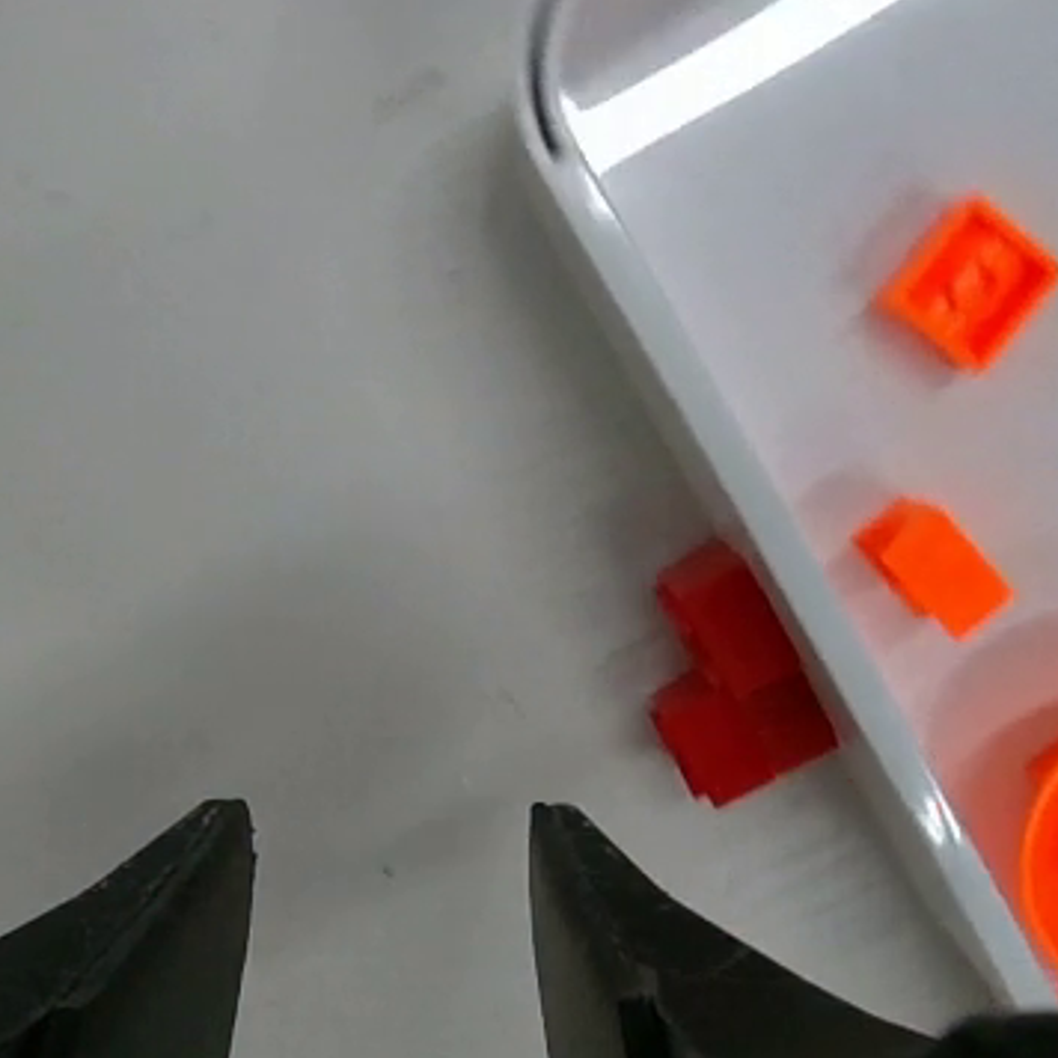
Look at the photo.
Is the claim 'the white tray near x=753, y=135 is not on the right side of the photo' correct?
No
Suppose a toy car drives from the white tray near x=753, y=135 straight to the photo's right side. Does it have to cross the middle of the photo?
No
